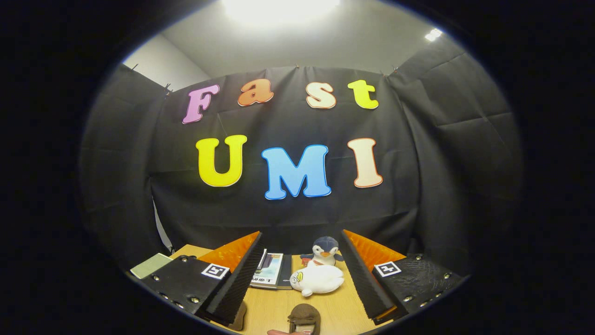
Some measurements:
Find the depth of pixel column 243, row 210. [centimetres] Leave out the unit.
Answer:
78.0
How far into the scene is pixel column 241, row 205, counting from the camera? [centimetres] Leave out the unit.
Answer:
78.1
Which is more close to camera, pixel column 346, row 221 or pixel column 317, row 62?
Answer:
pixel column 346, row 221
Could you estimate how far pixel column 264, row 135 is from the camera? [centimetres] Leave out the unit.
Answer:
81.9
